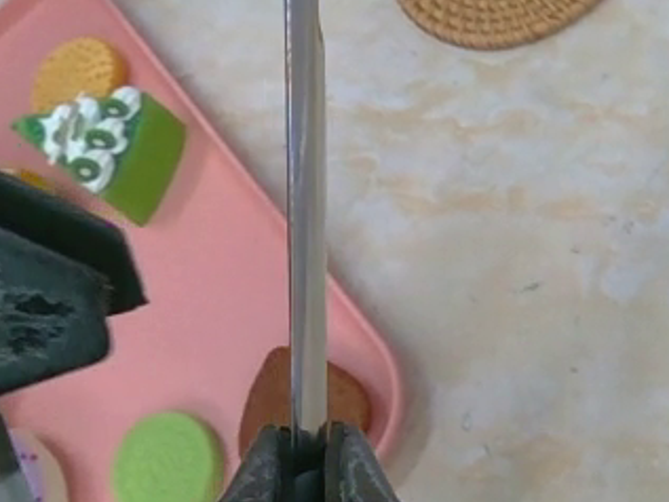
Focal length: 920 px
* **the surface at <131, 114> depth (from camera):** 14.6 inches
* **camera-nearest of the surface at <655, 309> and the surface at <201, 258>:** the surface at <655, 309>
* **Euclidean distance the surface at <655, 309> to the surface at <201, 258>:** 6.9 inches
* **the surface at <332, 157> camera range:** 14.6 inches
